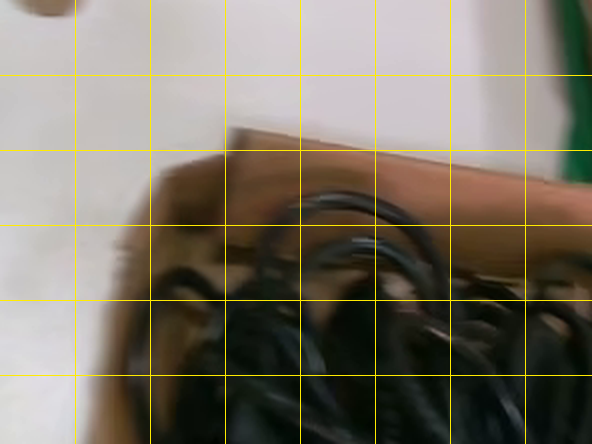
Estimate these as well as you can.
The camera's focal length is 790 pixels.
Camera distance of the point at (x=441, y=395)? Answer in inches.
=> 10.2 inches
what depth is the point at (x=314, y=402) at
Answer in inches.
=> 10.2 inches
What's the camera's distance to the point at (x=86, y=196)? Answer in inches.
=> 12.3 inches
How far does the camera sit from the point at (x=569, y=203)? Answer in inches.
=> 12.3 inches
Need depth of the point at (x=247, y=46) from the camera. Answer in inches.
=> 14.2 inches
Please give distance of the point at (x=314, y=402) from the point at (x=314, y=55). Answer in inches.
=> 6.9 inches
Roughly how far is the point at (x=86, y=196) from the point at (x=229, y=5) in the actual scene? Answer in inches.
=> 4.6 inches
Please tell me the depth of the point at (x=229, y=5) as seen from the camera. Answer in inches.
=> 14.5 inches
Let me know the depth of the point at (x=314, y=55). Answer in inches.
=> 14.6 inches
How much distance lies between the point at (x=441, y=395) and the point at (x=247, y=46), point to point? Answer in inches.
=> 7.3 inches
